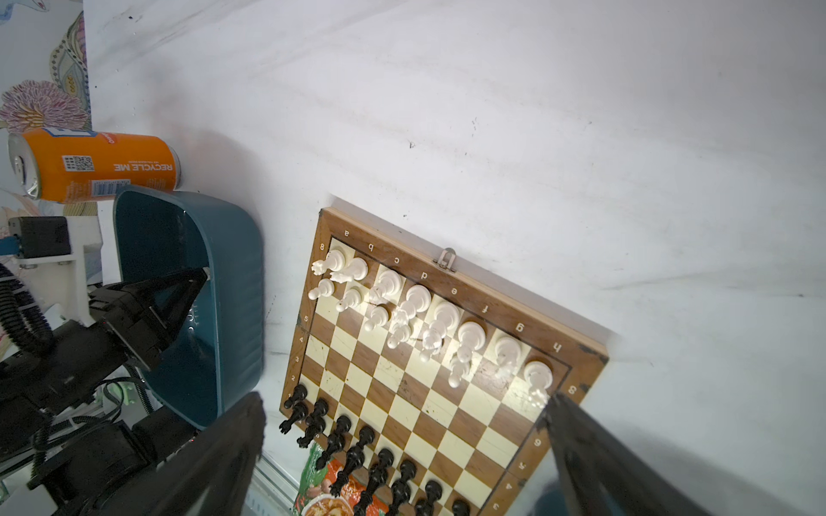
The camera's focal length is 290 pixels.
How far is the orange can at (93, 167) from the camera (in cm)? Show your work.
True span ≈ 6.2 cm
Opposite edges: (92, 200), (96, 133)
Span in pixels = sqrt((96 - 92)^2 + (200 - 133)^2) = 67 px
Depth = focal length * true span / span in pixels = 290 * 6.2 / 67 = 26.8 cm
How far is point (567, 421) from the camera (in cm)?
8.3
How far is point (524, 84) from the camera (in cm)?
18.8
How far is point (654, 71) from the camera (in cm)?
16.1
